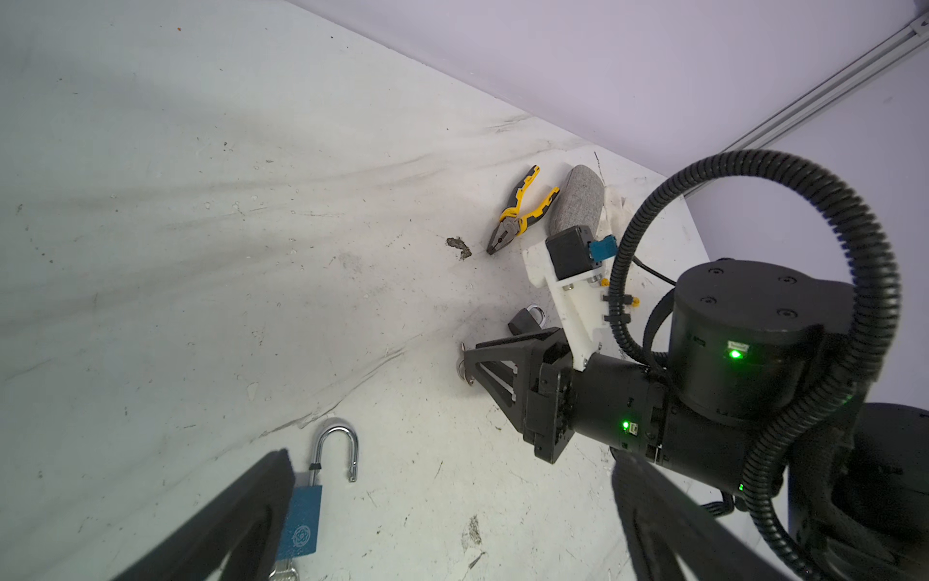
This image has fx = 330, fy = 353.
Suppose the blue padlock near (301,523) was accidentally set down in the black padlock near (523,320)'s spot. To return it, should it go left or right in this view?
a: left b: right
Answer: a: left
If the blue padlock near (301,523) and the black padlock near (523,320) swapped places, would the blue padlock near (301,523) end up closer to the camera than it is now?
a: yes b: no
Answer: b: no
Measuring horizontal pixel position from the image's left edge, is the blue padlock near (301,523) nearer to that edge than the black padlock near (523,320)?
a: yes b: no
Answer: a: yes
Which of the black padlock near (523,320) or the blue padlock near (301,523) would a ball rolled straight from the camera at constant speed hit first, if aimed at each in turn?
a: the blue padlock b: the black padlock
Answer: a: the blue padlock
